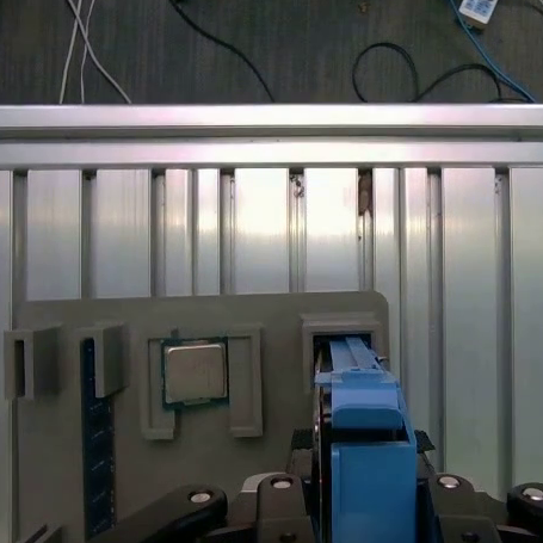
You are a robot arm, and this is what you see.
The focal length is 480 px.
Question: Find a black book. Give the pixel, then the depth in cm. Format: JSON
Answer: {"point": null, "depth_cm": null}

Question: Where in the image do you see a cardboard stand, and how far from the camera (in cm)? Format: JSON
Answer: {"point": null, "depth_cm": null}

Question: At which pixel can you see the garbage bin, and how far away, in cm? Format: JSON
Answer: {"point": null, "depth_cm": null}

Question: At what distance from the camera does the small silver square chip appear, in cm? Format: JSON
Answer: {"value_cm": 25.4}

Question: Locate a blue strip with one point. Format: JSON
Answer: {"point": [90, 431]}

